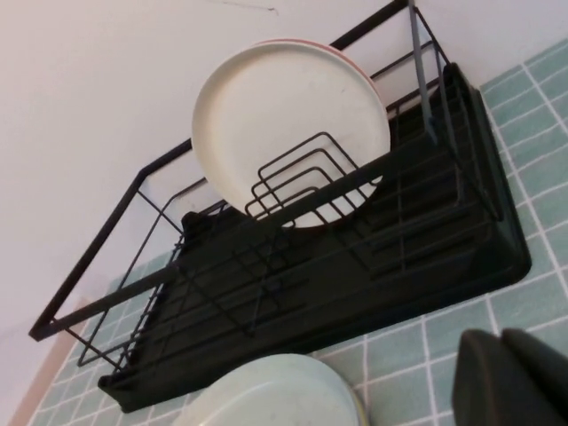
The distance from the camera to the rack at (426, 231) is 42 cm.
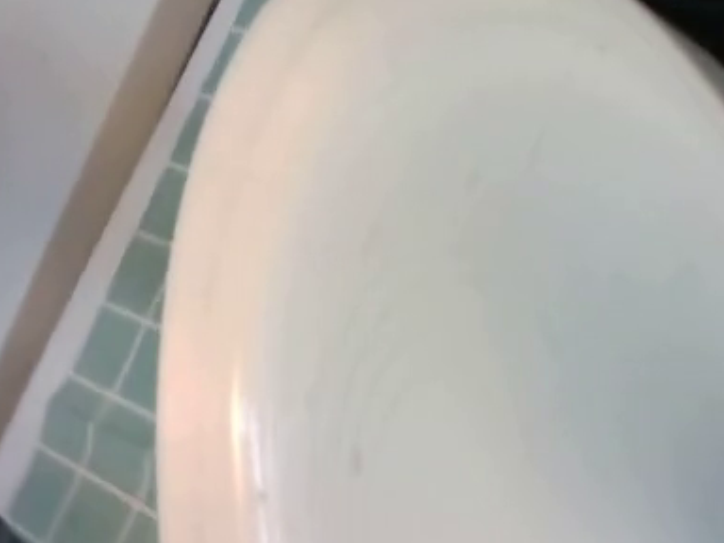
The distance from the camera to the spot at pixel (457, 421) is 20 cm.
